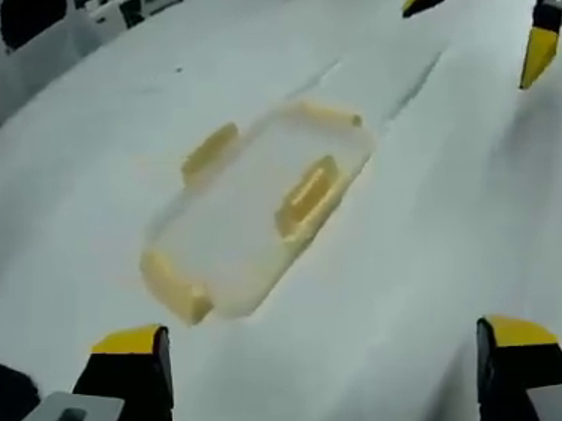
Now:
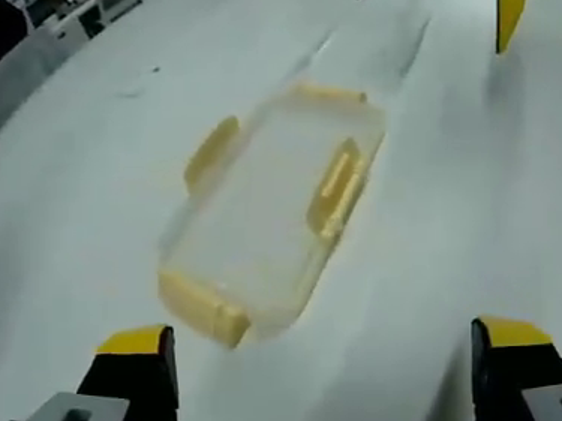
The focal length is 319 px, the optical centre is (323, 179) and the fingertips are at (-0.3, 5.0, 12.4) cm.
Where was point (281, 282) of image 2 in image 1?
[247, 275]
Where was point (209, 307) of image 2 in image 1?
[177, 286]
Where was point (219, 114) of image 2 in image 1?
[223, 120]
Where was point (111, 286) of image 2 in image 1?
[101, 259]
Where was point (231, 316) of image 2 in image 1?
[194, 297]
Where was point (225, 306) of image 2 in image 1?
[191, 287]
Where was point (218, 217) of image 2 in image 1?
[204, 211]
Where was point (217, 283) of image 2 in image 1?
[191, 268]
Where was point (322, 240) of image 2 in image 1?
[287, 244]
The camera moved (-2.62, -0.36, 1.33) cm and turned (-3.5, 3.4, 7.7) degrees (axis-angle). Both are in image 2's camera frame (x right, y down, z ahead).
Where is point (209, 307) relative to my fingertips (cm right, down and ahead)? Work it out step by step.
Same point in image 1: (177, 286)
Lens distortion: too large to triangulate
Depth ≈ 15.3 cm
Right of the camera ≈ -6.2 cm
Down from the camera ≈ 6.9 cm
Offset = (right, down, depth) - fingertips = (-6.2, 6.9, 15.3) - (-0.3, 5.0, 12.4) = (-5.9, 1.9, 2.9) cm
If I closed now, would that point be between the fingertips? no
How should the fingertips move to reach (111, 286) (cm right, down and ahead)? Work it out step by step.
Same point in image 1: (101, 259)
Lens distortion: too large to triangulate
Depth ≈ 18.2 cm
Right of the camera ≈ -15.2 cm
Down from the camera ≈ 7.7 cm
Offset = (right, down, depth) - fingertips = (-15.2, 7.7, 18.2) - (-0.3, 5.0, 12.4) = (-14.9, 2.7, 5.8) cm
If I closed now, would that point be between the fingertips? no
